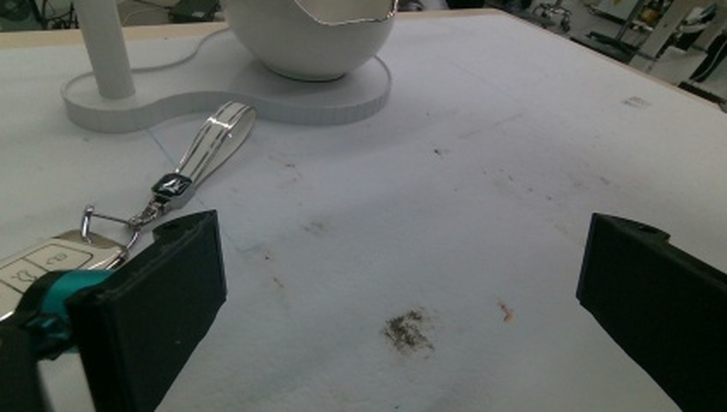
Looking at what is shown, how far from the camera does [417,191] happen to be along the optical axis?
9.71 inches

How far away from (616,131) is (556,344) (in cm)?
30.7

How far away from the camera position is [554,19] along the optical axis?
332.1 centimetres

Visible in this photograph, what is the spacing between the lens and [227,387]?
0.453 ft

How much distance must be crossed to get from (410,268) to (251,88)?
7.05 inches

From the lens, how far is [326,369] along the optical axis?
0.150 m

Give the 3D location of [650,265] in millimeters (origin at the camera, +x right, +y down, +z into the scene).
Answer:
(59, 12, 75)

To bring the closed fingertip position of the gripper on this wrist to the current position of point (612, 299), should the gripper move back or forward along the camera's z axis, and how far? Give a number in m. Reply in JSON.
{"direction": "back", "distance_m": 0.029}

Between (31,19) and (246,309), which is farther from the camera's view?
(31,19)

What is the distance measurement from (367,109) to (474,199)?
0.113m

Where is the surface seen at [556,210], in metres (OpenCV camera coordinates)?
(0.136, 0.003, 0.262)

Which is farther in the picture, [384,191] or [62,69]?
[62,69]

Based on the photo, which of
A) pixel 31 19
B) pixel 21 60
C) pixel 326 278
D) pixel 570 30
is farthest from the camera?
pixel 570 30

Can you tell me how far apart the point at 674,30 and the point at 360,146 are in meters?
2.578

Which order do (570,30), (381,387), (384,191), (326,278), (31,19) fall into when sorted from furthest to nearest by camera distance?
(570,30), (31,19), (384,191), (326,278), (381,387)

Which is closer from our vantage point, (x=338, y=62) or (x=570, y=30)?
(x=338, y=62)

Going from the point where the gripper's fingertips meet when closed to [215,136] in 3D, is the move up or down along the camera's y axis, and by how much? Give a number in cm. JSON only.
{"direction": "up", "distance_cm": 4.9}

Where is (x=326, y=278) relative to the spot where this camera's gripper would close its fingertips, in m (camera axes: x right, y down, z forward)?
(-0.028, 0.028, 0.069)

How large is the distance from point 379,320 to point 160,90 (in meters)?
0.210

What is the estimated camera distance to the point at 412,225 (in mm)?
221

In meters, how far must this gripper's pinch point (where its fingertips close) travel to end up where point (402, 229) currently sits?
0.105

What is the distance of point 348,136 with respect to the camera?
0.279 meters

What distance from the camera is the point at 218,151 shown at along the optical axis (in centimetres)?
22.2

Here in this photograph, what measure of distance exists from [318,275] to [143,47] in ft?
0.827

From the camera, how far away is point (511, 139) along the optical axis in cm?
32.6

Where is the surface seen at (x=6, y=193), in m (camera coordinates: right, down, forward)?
(-0.176, -0.006, 0.182)

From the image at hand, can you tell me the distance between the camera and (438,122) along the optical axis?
32.2 centimetres
